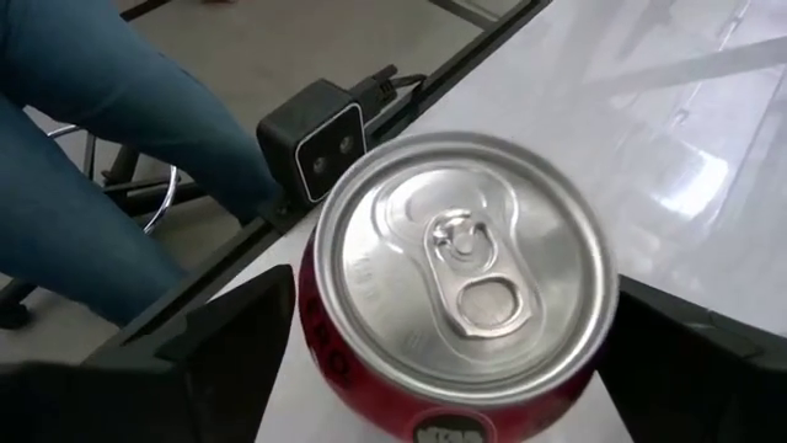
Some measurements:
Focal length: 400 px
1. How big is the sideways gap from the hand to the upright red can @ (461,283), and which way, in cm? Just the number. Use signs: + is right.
+0.3
